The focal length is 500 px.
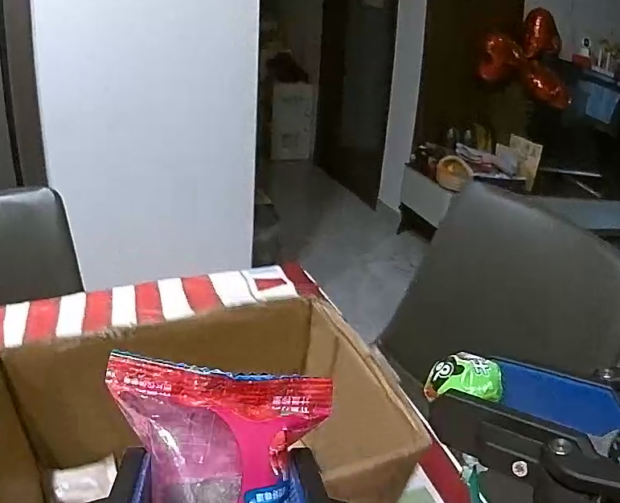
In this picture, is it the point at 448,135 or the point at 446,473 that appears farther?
the point at 448,135

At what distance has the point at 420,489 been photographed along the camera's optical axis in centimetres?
39.0

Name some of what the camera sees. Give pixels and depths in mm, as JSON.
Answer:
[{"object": "cardboard box", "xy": [170, 342], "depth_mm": 319}, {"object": "red hawthorn packet", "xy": [219, 474], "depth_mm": 104}]

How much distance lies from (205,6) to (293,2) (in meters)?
2.56

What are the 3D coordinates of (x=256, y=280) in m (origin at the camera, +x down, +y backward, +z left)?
(0.039, -0.674, 0.074)

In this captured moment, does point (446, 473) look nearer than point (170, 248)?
Yes

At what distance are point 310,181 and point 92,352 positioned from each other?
3.10 meters

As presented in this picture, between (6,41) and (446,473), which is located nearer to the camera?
(446,473)

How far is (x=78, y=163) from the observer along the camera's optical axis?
4.031 ft

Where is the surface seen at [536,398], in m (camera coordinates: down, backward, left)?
(0.046, -0.152, -0.080)

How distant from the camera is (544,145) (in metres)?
2.66

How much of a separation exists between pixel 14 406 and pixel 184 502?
24.8cm

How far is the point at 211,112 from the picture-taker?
1.33 m

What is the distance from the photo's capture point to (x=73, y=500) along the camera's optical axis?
0.29 metres

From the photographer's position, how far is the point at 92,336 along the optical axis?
0.954ft

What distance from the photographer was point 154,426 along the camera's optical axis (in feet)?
0.36

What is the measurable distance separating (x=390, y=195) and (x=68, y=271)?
7.587ft

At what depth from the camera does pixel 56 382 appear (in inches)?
11.47
